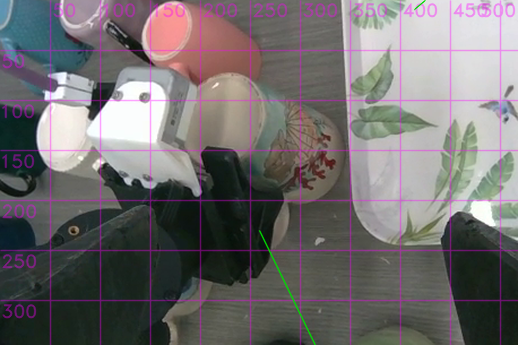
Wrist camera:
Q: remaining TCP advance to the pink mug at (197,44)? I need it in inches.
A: around 11.1 in
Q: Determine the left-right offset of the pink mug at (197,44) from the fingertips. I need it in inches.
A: 3.8 in left
